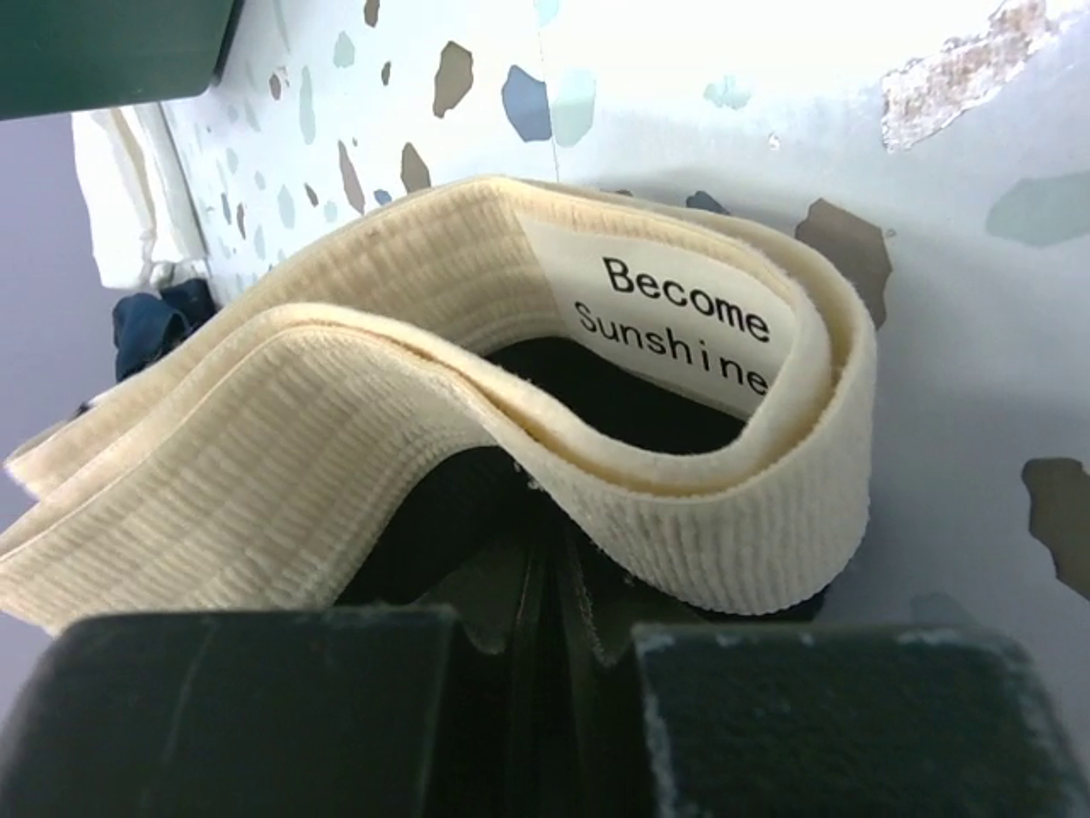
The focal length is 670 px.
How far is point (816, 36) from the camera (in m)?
0.08
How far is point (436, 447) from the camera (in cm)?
11.2
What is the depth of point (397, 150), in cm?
16.5
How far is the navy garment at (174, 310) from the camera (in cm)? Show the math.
True size ≈ 6.1 cm
Edges: (114, 344), (208, 291)
Size in pixels = √((208 − 114)² + (344 − 291)²) = 108 px
Depth = focal length × true size / size in pixels = 670 × 6.1 / 108 = 37.8 cm
